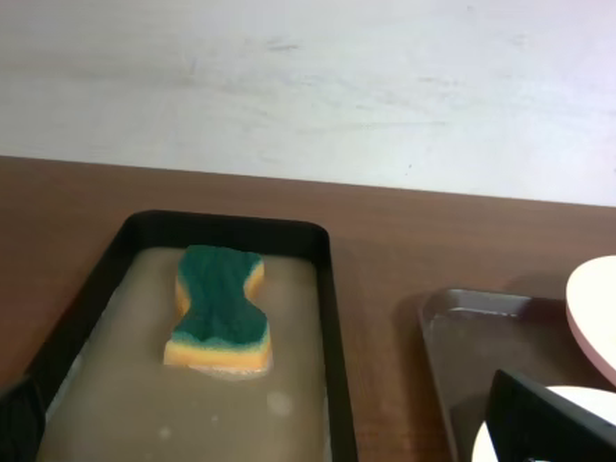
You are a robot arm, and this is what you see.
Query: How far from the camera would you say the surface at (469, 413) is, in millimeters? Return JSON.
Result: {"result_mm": 311}
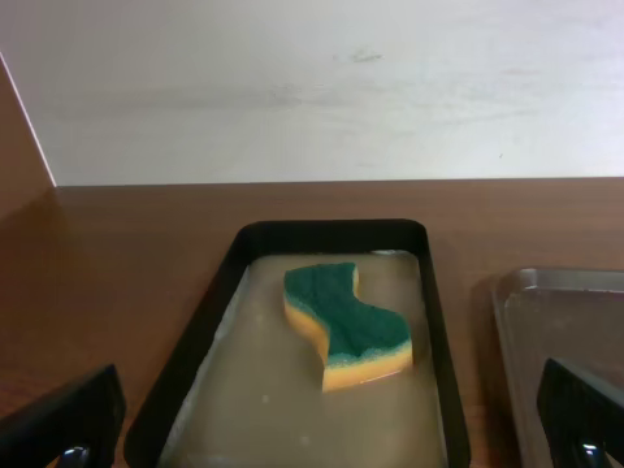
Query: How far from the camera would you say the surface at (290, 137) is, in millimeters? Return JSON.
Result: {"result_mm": 614}
